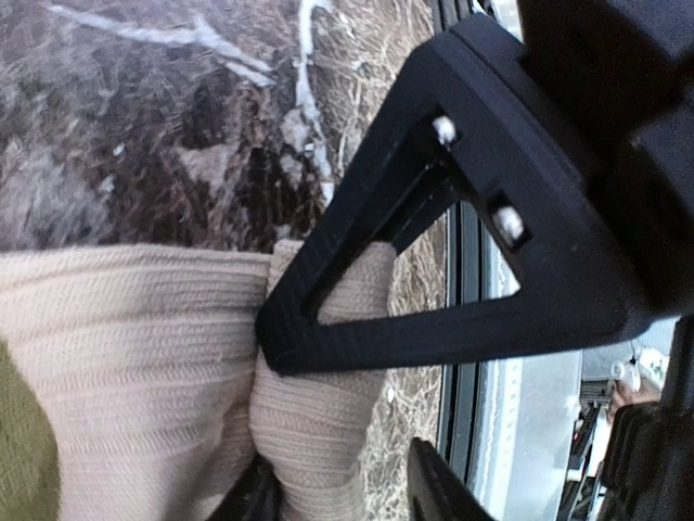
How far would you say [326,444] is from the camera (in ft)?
0.24

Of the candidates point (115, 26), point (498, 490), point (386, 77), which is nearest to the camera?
point (115, 26)

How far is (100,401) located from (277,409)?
0.04m

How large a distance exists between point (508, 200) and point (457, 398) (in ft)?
0.52

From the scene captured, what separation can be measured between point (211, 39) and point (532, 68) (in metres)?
0.09

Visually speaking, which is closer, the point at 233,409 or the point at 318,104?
the point at 233,409

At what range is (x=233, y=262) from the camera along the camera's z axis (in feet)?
0.30

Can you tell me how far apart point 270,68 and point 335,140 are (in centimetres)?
3.4

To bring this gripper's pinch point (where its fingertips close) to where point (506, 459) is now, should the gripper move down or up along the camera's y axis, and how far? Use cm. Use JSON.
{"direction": "down", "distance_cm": 9.8}

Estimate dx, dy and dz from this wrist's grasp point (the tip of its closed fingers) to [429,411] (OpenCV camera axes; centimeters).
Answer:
(4.1, 1.8, 7.2)

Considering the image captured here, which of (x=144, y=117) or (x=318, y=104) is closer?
(x=144, y=117)

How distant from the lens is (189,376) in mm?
74

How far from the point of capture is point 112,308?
2.57 inches

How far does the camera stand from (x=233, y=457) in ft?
0.26

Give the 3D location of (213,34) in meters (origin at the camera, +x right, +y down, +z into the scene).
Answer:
(-0.037, -0.067, 0.092)

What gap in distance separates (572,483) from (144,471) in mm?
792

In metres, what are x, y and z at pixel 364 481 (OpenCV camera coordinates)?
(0.010, 0.085, 0.127)

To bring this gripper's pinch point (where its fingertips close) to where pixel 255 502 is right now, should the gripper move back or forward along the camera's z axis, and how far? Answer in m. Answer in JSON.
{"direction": "back", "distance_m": 0.029}

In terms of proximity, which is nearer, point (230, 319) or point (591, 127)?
point (591, 127)

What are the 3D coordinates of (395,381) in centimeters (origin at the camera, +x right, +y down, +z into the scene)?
(2.3, 4.8, 14.3)

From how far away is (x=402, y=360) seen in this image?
0.214 ft

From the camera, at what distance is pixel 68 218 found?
6.5cm

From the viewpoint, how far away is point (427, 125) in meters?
0.07

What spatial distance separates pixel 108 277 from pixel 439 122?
0.233 feet

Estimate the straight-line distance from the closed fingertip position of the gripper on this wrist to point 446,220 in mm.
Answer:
128

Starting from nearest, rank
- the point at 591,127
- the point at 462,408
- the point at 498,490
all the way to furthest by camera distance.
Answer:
the point at 591,127, the point at 462,408, the point at 498,490

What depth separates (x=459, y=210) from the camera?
7.65 inches
